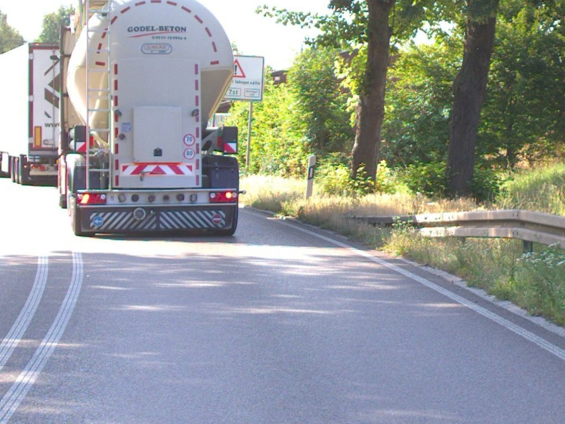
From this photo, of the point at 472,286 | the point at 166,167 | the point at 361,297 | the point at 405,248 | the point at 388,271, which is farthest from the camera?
the point at 166,167

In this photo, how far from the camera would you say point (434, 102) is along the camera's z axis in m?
49.0

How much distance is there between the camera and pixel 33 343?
1418cm

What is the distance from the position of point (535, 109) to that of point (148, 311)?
1308 inches

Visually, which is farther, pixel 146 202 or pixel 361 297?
pixel 146 202

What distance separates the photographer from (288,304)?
57.5 ft

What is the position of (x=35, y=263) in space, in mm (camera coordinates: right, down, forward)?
(-2949, 614, 22576)

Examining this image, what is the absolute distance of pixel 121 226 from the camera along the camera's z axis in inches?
1101

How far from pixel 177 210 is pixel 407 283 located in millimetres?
8627

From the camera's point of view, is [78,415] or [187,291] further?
[187,291]

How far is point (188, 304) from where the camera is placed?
17.4 meters

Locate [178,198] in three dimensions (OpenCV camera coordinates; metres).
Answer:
(-1.55, -0.20, 28.13)

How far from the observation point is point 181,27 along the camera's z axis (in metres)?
28.3

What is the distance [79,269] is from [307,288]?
360 centimetres

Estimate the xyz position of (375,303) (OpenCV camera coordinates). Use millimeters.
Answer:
(872, 855, 17618)

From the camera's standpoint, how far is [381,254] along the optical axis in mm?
24901

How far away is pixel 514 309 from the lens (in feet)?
56.6

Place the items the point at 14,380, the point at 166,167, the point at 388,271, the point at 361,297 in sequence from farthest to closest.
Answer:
the point at 166,167, the point at 388,271, the point at 361,297, the point at 14,380

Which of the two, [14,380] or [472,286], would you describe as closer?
[14,380]

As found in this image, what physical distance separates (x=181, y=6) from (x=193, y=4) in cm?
22

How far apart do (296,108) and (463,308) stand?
3897 centimetres

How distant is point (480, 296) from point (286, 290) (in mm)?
1943

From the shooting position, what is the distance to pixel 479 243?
22933 millimetres
